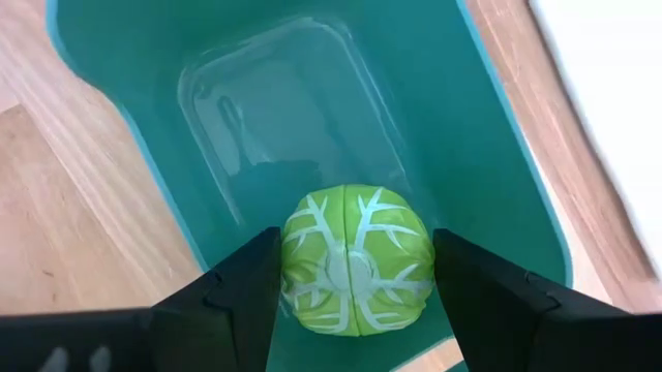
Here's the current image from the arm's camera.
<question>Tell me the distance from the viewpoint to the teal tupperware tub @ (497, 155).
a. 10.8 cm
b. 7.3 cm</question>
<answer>a.</answer>
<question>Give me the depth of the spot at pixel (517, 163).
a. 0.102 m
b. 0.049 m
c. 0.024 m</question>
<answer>a.</answer>
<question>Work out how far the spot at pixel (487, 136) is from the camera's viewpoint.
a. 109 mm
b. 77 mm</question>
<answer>a.</answer>
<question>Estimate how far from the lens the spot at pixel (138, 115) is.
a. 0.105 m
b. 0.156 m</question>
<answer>a.</answer>
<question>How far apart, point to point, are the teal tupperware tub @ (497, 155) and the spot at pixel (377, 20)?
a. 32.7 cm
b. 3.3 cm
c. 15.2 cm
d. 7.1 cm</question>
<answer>d.</answer>
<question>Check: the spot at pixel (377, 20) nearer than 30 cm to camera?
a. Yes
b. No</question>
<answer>a.</answer>
